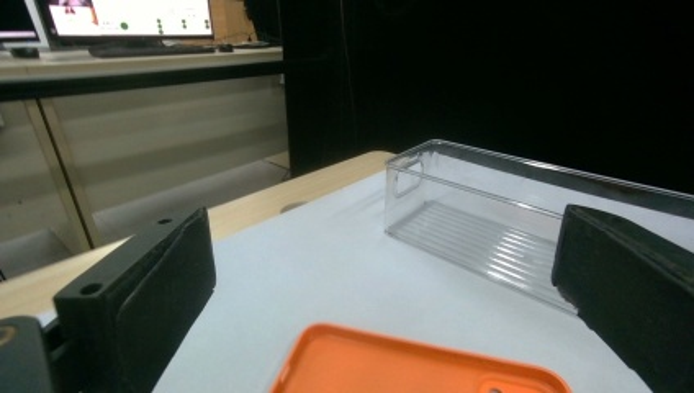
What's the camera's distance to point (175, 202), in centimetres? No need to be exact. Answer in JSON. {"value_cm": 179}
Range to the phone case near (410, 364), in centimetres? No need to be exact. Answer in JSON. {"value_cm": 21}
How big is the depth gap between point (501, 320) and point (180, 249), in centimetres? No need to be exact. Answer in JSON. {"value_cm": 17}
